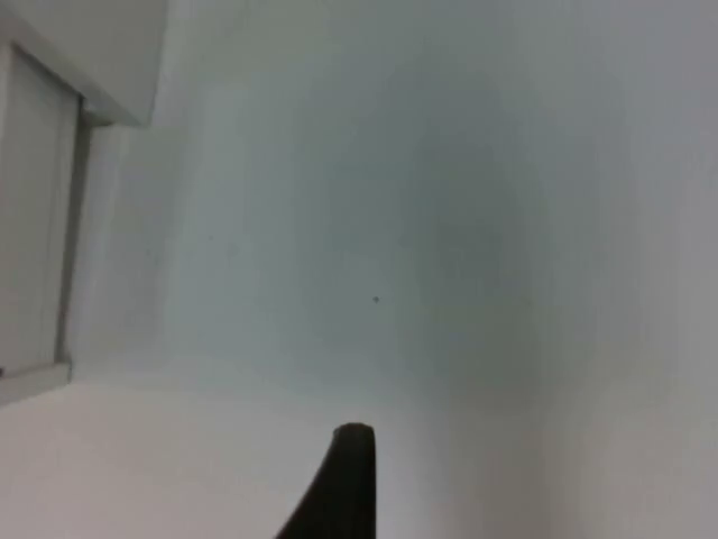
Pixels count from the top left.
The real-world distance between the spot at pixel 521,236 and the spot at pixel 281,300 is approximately 121 millimetres.
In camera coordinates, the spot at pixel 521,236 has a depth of 329 millimetres.
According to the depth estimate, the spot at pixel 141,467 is 333 millimetres from the camera.
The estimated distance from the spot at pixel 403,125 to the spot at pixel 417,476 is 171 millimetres.
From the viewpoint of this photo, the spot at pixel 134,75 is 328 millimetres away.
